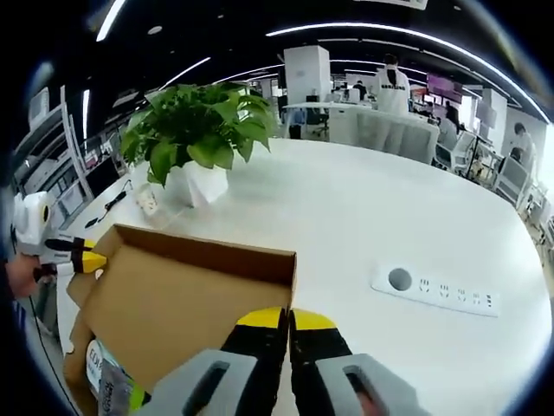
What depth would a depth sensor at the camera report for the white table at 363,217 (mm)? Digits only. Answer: 344
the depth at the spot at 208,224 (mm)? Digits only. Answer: 370
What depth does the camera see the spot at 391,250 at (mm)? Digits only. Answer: 273
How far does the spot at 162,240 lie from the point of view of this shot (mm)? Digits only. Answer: 183
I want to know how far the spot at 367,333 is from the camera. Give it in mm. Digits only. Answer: 180
